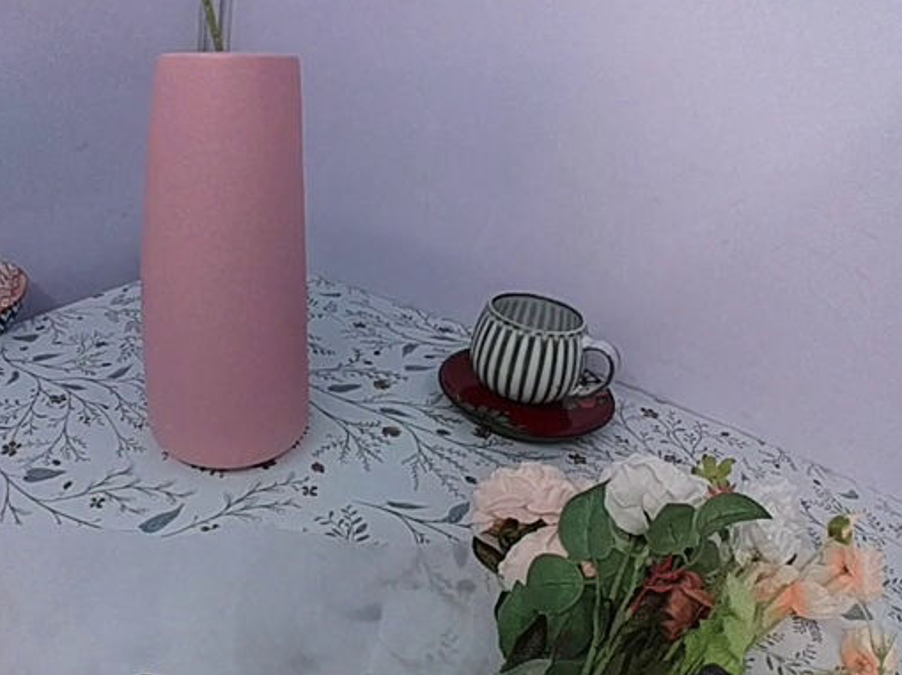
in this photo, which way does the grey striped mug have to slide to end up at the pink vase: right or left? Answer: Left.
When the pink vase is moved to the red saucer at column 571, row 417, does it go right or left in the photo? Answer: Right.
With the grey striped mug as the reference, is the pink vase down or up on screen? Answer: Up.
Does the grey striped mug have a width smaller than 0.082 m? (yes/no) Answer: No.
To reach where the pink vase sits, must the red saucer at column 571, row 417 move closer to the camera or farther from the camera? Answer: Closer.
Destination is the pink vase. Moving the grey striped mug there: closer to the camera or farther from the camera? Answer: Closer.
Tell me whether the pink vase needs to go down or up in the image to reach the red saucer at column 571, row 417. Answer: Down.
